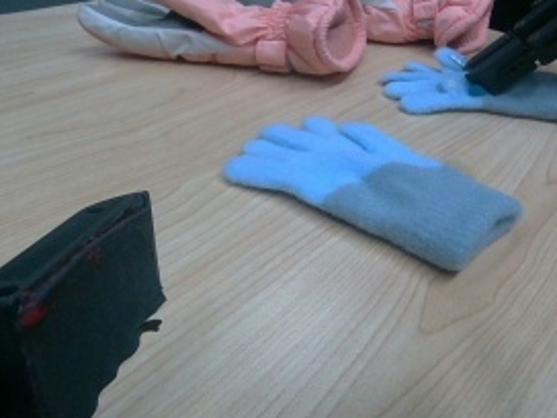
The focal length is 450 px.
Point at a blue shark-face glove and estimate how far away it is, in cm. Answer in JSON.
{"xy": [386, 189], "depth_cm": 19.5}
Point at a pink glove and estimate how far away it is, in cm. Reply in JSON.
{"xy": [302, 37], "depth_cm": 29.1}
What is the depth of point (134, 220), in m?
0.081
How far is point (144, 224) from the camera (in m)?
0.084
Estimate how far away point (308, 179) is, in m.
0.203
